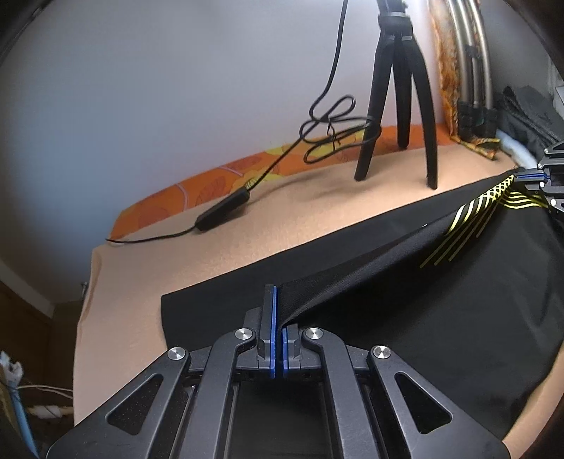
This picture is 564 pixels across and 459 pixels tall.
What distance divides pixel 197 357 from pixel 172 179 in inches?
12.50

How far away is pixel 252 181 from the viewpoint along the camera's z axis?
260 mm

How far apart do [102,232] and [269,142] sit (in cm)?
42.7

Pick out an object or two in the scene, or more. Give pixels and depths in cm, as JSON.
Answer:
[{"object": "black pants", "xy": [440, 300], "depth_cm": 11.0}]

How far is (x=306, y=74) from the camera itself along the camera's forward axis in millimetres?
224

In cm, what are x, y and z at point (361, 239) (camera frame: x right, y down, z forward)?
(6.4, 0.4, 15.9)

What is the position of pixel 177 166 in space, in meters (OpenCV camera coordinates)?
(-0.159, -0.106, 0.303)

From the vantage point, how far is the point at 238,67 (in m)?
0.212

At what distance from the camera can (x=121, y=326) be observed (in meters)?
0.174

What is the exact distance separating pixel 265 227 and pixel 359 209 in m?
0.088

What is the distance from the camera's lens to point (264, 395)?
107mm

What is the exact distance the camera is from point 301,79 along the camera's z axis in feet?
0.756

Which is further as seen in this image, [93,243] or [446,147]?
[93,243]

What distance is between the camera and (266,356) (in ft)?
0.235

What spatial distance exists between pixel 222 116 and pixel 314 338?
0.938 ft

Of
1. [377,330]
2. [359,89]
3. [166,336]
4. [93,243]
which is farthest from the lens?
[93,243]

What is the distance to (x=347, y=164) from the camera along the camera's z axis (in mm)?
229

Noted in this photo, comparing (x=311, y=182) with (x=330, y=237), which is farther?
(x=311, y=182)
